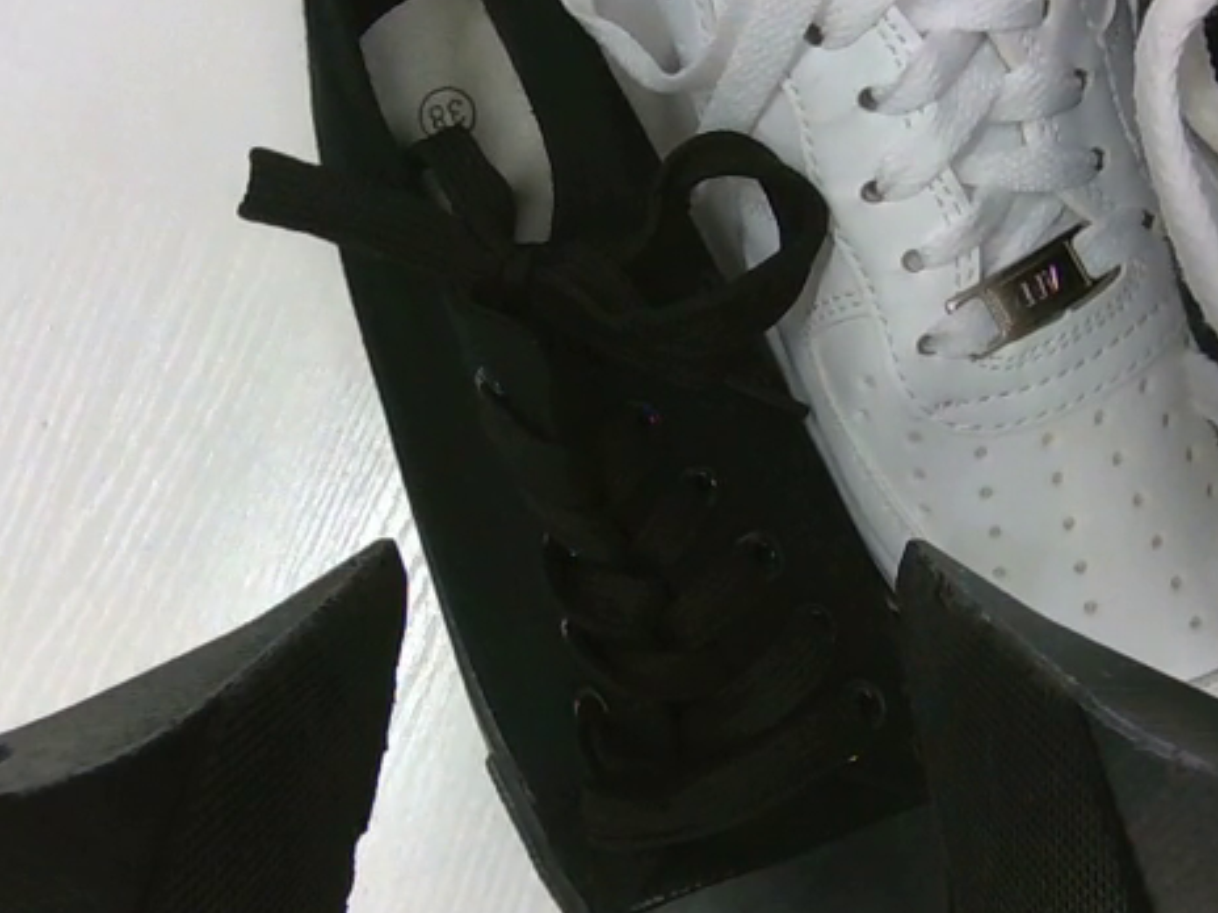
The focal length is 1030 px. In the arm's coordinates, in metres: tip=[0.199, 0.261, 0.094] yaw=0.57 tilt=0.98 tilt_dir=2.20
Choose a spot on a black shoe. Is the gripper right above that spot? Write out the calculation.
Black shoe: pixel (660, 588)
Going straight down, the gripper lands at: (663, 565)
Error right in the picture ~ 0.000 m
Error up in the picture ~ -0.004 m
Picture right, in the arm's axes = (cos(yaw), sin(yaw)) = (cos(0.57), sin(0.57)) = (0.842, 0.540)
Picture up, in the arm's axes = (-sin(yaw), cos(yaw)) = (-0.540, 0.842)
Move = error right * picture right + error up * picture up = 0.000 * (0.842, 0.540) + (-0.004) * (-0.540, 0.842) = (0.002, -0.003) m
Target = tip + move = (0.199, 0.261) + (0.002, -0.003) = (0.201, 0.258) m
Length of the move = sqrt(0.002**2 + (-0.003)**2) = 0.004 m
Lined up (within 0.02 m)? 0.004 < 0.02, so yes
